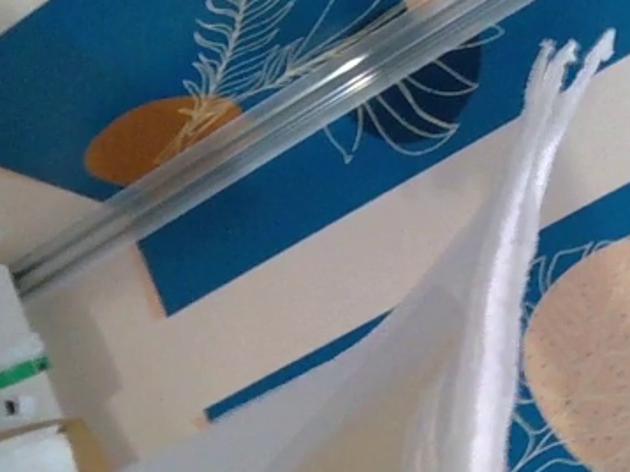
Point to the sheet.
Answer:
(479,413)

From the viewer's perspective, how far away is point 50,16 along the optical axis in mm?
539

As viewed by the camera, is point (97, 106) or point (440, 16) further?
point (440, 16)

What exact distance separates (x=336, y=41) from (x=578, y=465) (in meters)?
0.47

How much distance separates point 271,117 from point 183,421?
1.104ft

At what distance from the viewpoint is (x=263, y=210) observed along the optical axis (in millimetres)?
763

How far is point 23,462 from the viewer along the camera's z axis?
0.62 m

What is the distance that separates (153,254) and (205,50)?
261mm

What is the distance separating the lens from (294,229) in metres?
0.74

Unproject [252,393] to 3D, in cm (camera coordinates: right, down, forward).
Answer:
(-6.4, 16.6, 72.6)

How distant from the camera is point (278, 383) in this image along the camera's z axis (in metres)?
0.72

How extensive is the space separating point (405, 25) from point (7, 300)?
50.4cm

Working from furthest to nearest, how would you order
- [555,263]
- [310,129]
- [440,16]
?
1. [310,129]
2. [440,16]
3. [555,263]

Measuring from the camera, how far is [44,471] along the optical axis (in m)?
0.64

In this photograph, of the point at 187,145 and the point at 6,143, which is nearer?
the point at 6,143

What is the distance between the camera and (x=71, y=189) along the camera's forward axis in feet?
2.44

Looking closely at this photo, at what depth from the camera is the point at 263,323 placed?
0.74m

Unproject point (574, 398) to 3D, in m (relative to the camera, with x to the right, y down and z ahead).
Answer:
(0.240, 0.150, 0.608)
